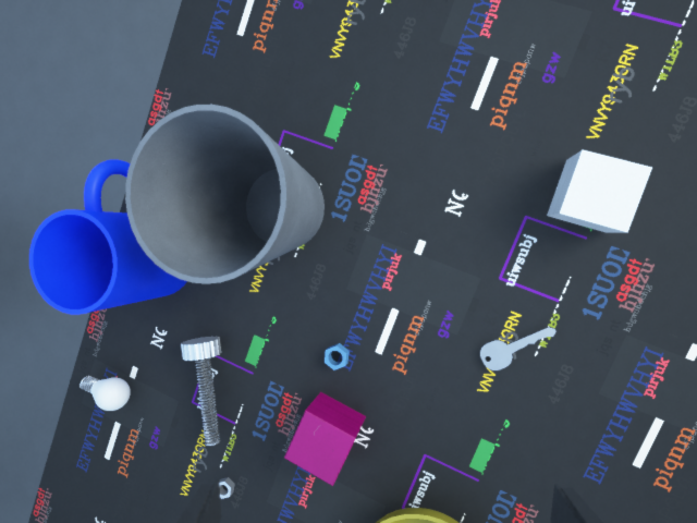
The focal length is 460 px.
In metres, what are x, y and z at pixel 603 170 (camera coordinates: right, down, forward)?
(0.146, -0.052, 0.260)

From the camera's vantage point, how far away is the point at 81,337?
153.4cm

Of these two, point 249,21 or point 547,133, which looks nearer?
point 547,133

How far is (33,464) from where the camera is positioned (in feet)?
5.289

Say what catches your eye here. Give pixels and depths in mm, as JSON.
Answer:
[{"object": "key", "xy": [505, 351], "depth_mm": 311}, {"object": "cup", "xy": [217, 195], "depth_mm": 312}, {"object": "nut", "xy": [333, 363], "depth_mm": 338}, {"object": "cube", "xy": [325, 437], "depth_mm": 307}, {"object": "mug", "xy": [86, 255], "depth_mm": 338}, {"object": "bolt", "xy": [202, 355], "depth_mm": 338}]

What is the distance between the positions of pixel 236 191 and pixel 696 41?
12.19 inches

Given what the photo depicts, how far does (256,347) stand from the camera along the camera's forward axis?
357 mm

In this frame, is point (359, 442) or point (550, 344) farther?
point (359, 442)

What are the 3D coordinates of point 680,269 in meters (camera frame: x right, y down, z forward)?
(0.209, 0.005, 0.288)

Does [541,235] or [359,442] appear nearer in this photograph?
[541,235]

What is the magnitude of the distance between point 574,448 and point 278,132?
305 mm

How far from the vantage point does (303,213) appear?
0.874 feet

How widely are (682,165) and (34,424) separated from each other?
6.436 ft

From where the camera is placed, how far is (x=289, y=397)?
35.3 centimetres

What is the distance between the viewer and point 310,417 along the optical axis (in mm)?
309

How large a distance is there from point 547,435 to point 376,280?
6.19 inches

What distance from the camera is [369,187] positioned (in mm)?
329

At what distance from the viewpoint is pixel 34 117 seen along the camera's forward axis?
5.000 feet
